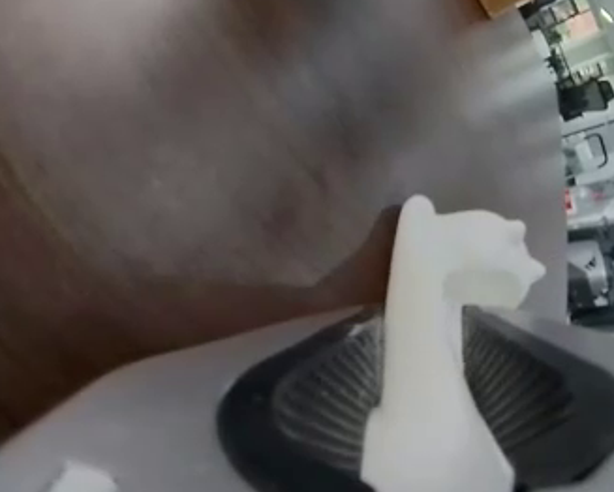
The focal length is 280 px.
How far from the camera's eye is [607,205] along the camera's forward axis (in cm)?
172.2

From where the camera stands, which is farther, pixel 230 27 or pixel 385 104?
pixel 385 104

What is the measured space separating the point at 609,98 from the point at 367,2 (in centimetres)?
421.1

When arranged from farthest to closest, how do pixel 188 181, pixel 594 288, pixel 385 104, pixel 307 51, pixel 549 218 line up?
pixel 594 288
pixel 549 218
pixel 385 104
pixel 307 51
pixel 188 181

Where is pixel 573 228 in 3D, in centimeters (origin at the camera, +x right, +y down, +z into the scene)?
(256.3, -2.7, 199.5)

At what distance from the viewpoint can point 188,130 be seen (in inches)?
3.46

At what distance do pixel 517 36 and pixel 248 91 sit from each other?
2.149 feet

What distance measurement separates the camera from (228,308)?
3.92 inches

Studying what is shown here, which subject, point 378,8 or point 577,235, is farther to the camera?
point 577,235

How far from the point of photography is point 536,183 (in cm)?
26.6

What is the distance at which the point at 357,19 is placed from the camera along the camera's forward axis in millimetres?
128

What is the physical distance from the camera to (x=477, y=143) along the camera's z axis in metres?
0.19

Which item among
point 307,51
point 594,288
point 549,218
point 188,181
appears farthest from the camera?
point 594,288

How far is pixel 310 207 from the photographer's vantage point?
0.11 m

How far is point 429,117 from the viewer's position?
0.506 feet

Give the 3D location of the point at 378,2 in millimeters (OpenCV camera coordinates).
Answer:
(35, -157, 139)

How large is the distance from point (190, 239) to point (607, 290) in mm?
3018

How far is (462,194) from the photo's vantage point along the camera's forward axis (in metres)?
0.17

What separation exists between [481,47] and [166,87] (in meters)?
0.34

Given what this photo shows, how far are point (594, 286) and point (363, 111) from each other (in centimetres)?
290.3

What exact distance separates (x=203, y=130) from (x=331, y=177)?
0.166ft

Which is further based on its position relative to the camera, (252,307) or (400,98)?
(400,98)

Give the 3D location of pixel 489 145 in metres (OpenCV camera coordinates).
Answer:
(0.156, -0.084, 0.200)
